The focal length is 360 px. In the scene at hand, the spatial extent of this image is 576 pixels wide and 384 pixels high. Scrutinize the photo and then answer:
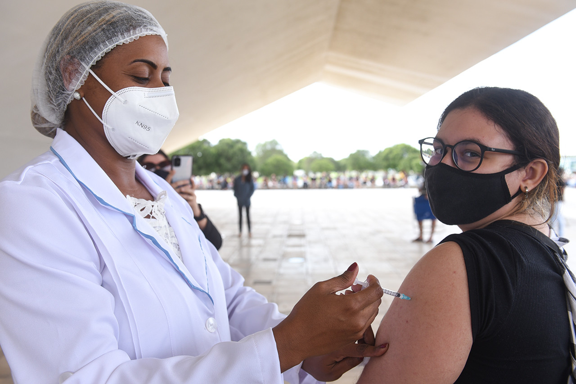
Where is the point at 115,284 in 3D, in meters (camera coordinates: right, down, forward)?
(-0.44, 0.24, 0.92)

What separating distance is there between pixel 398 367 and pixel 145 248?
0.79m

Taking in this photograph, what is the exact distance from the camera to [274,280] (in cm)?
484

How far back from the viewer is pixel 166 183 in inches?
61.0

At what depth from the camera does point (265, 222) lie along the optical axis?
10.2 m

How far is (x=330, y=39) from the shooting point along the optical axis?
34.5 ft

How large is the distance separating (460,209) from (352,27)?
29.5ft

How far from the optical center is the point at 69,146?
104 centimetres

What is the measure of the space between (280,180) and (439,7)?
31315 millimetres

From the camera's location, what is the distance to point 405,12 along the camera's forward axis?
720cm

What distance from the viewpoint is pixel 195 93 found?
26.8ft

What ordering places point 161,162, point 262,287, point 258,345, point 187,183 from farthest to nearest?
point 262,287 → point 161,162 → point 187,183 → point 258,345

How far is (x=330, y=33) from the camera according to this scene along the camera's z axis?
984cm

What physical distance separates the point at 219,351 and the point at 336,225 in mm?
8660

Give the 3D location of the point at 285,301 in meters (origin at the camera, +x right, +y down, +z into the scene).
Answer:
(-0.03, 1.24, 4.07)

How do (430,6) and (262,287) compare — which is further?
(430,6)

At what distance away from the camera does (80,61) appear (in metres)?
1.10

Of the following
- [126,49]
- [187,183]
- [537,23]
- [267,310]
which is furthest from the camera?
[537,23]

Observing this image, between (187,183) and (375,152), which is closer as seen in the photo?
(187,183)

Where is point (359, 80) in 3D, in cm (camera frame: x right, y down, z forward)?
(272, -421, 1355)

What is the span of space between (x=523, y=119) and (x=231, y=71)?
7.89 m

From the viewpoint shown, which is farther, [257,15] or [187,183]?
[257,15]

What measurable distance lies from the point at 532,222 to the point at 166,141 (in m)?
10.9
